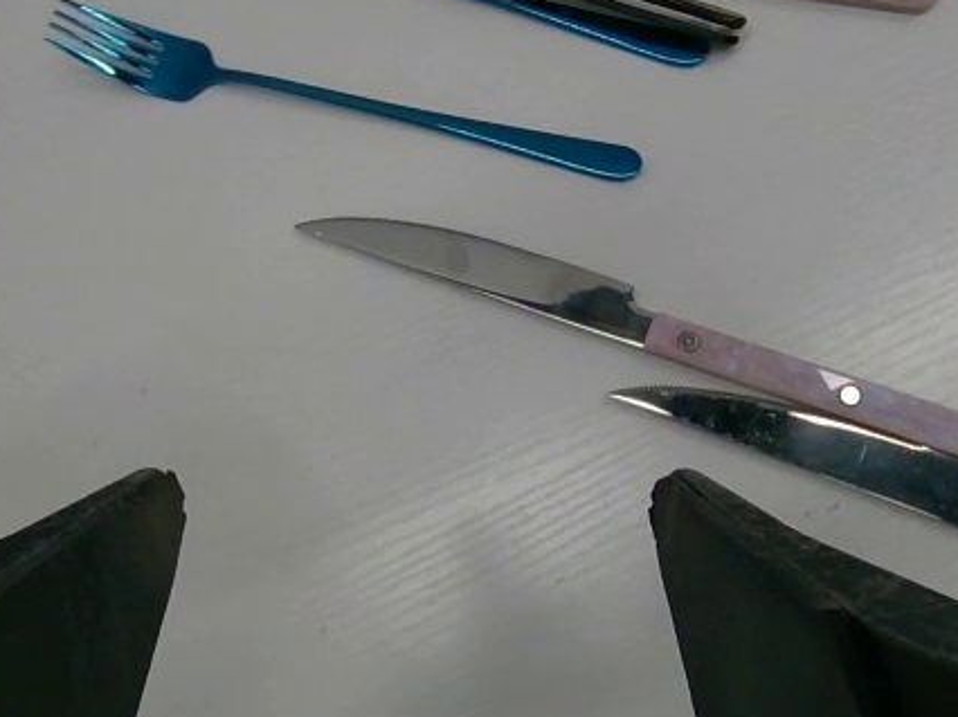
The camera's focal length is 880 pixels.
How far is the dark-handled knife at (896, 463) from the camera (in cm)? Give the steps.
Actual span ≈ 1.6 cm
Endpoints: (884, 497), (905, 442)
Span in the image = √((905 - 884)² + (497 - 442)²) = 59 px
Distance from the camera = focal length × actual span / span in the image = 880 × 1.6 / 59 = 23.9 cm
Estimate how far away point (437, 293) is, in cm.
28.1
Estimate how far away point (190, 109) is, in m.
0.31
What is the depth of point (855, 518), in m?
0.24
